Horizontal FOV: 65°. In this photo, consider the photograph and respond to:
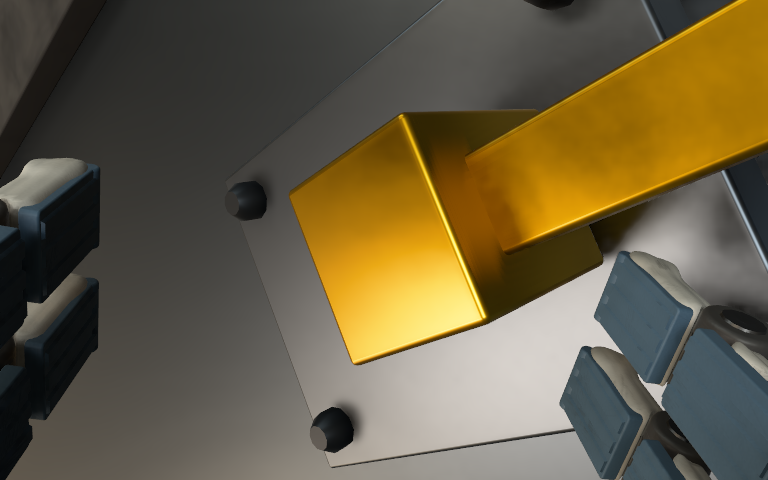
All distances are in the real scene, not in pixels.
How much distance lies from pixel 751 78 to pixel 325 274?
110mm

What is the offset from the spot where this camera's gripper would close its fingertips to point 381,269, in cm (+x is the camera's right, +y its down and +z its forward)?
(0.6, -0.6, 0.7)

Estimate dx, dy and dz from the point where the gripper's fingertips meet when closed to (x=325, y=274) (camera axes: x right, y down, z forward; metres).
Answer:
(-0.010, -0.004, 0.022)

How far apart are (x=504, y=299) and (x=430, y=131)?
0.145 feet

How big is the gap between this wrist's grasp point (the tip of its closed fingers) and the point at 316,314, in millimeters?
148

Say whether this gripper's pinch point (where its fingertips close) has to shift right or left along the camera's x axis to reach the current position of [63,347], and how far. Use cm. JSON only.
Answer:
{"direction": "left", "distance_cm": 6.0}

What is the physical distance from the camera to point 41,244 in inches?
4.28

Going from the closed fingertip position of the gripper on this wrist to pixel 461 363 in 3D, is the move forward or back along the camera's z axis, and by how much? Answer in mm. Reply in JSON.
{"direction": "forward", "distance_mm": 91}

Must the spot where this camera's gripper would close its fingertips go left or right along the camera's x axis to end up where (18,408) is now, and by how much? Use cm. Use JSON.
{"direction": "left", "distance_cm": 6.0}

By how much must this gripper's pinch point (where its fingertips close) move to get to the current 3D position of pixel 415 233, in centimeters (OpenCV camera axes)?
(1.4, -1.6, -0.2)

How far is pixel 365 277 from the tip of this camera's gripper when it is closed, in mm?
13

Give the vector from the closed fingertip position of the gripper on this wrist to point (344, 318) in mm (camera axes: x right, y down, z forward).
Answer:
(-4, 8, 20)

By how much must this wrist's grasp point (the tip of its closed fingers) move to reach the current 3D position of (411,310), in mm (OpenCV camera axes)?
(13, 4, 3)

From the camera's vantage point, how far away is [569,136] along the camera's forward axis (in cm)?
13.5

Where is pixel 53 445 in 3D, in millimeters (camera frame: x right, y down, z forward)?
(-380, 236, 700)

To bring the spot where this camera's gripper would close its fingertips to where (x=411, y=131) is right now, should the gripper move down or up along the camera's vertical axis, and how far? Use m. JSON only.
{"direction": "up", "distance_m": 0.040}

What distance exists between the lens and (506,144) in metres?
0.146

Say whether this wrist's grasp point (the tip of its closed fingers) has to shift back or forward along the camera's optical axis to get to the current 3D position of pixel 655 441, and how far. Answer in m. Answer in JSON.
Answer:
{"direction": "back", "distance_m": 0.021}

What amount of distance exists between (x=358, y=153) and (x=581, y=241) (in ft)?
0.244

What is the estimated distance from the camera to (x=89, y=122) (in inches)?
19.77
